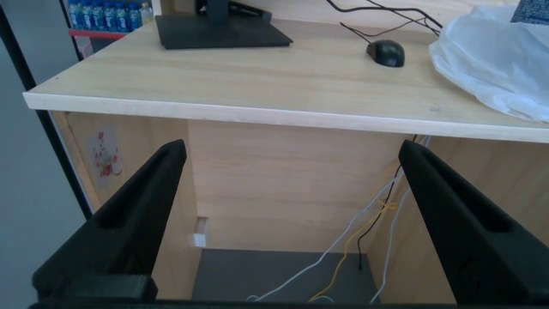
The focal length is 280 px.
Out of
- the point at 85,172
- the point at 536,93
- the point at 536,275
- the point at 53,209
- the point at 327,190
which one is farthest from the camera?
the point at 53,209

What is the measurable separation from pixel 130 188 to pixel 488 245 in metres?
0.11

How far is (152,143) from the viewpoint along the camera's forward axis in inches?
21.42

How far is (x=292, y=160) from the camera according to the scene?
2.915 ft

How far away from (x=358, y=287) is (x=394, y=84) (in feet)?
3.13

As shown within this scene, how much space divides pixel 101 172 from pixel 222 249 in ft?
2.64

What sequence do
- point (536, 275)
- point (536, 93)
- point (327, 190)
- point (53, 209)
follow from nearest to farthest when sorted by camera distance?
point (536, 275) → point (536, 93) → point (327, 190) → point (53, 209)

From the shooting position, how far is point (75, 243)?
7.3 centimetres

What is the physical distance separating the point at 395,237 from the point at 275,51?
824mm

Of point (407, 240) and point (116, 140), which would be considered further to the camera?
point (407, 240)

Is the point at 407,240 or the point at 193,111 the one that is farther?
the point at 407,240

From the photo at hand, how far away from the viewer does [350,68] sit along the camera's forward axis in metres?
0.43

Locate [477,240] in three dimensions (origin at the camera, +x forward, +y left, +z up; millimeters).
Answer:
(79, -61, -23)

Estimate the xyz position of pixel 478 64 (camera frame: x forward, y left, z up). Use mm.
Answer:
(356, -274, 125)

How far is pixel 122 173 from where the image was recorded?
1.555 feet

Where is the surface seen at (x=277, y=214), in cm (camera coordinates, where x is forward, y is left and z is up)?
(105.9, -2.9, -20.5)

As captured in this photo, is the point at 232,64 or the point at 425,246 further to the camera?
the point at 425,246

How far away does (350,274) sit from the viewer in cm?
112.7

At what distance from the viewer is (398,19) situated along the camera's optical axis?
63.9 centimetres

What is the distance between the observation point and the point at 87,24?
47.76 inches

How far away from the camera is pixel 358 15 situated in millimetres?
637

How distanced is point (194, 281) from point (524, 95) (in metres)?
1.09

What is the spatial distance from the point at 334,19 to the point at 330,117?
0.44 m
